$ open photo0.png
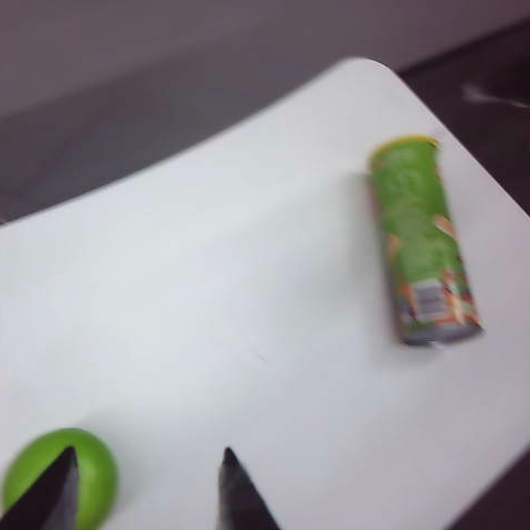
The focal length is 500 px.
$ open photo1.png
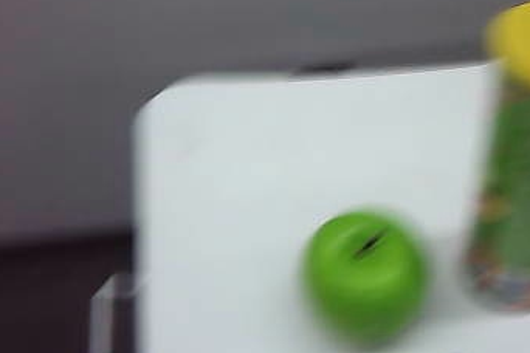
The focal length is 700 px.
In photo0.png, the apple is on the left.
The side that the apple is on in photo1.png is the right.
